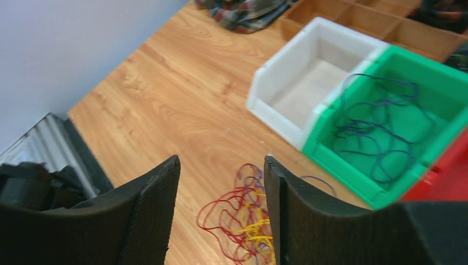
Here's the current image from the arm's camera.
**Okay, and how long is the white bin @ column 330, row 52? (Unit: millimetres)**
186 millimetres

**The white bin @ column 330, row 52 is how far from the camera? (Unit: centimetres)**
39.9 centimetres

